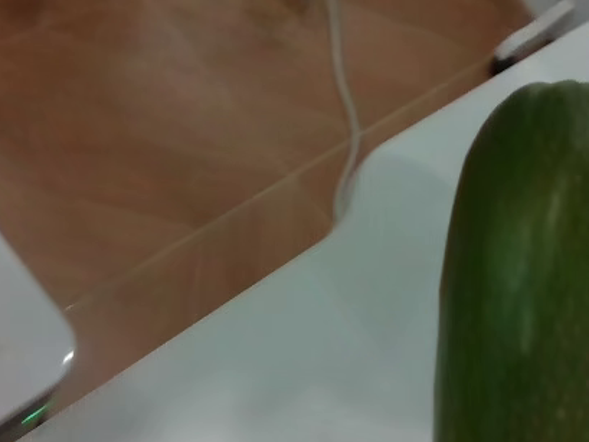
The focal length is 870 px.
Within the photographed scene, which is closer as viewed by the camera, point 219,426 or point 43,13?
point 219,426

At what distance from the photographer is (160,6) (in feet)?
4.849

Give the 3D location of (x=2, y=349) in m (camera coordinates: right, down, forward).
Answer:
(-0.264, 0.117, 0.800)

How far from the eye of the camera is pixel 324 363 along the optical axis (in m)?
0.357

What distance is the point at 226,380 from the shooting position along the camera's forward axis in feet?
1.100

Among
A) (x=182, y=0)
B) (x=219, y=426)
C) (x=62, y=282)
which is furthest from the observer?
(x=182, y=0)

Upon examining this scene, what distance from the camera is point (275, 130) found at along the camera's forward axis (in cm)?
147.3

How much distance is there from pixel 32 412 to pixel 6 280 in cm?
12.6

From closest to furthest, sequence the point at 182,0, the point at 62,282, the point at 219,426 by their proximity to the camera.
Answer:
1. the point at 219,426
2. the point at 62,282
3. the point at 182,0

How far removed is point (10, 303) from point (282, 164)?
2.287ft

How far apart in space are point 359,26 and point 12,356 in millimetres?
1054

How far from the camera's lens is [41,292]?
84.1cm

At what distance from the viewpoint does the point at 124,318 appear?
1.219 metres

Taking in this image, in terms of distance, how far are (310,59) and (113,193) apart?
0.474 meters

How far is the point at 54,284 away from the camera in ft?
3.906

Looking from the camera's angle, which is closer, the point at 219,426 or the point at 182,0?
the point at 219,426

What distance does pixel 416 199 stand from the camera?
41.8cm

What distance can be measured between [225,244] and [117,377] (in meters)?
1.022

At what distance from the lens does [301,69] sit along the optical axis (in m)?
1.550

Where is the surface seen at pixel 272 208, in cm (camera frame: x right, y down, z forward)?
(-3.5, -2.1, 140.9)

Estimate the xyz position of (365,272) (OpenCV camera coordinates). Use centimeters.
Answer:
(3.1, 2.3, 38.4)

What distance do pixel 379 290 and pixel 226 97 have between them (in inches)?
43.72
